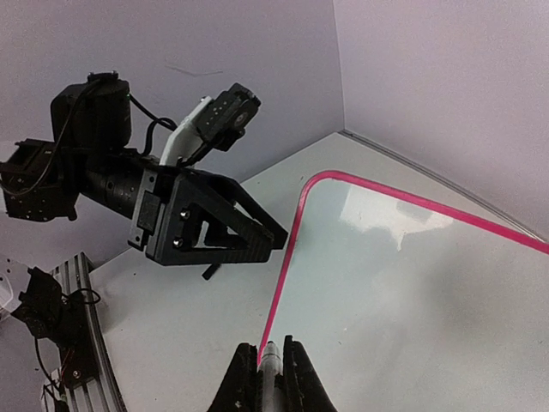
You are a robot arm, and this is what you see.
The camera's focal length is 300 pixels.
[request] Which is at a greater distance from the camera, the marker at (269, 356) or the spot at pixel (40, 274)?
[reply] the spot at pixel (40, 274)
[request] i need the depth for the spot at pixel (382, 192)
Measure in centimeters.
[reply] 19.2 centimeters
[request] What's the depth of the spot at pixel (437, 68) in this frame? Measure in centimeters.
[reply] 46.5 centimeters
[request] Taking depth into account, what's the distance between the marker at (269, 356) and the spot at pixel (437, 68)? Measure in centimeters.
[reply] 59.1 centimeters
[request] What's the range from the camera to the spot at pixel (110, 293)? Measure in centimeters.
[reply] 50.2 centimeters
